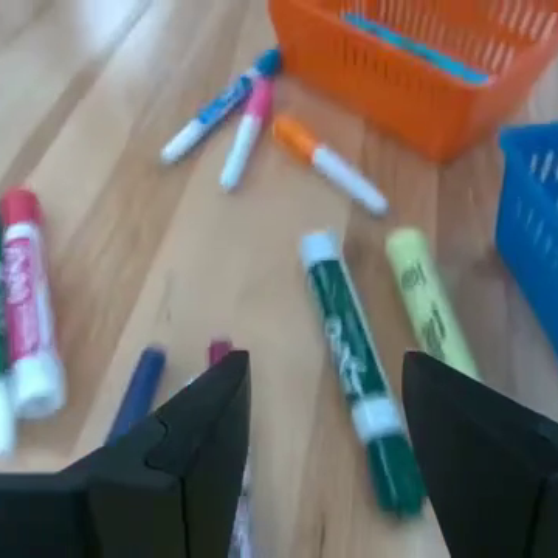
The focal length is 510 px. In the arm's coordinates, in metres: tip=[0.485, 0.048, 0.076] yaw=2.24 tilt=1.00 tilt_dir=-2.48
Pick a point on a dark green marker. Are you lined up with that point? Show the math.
Dark green marker: at (354, 365)
Spot straight below the gripper: (307, 482)
Error right in the picture ≈ 0.019 m
Error up in the picture ≈ 0.040 m
Picture right, in the arm's axes = (cos(yaw), sin(yaw)) = (cos(2.24), sin(2.24)) = (-0.620, 0.784)
Picture up, in the arm's axes = (-sin(yaw), cos(yaw)) = (-0.784, -0.620)
Move = error right × picture right + error up × picture up = 0.019 × (-0.620, 0.784) + 0.040 × (-0.784, -0.620) = (-0.043, -0.010) m
Target = tip + move = (0.485, 0.048) + (-0.043, -0.010) = (0.442, 0.038) m
Distance to move = √((-0.043)² + (-0.010)²) = 0.044 m
Lined up (within 0.02 m)? 0.044 ≥ 0.02, so no
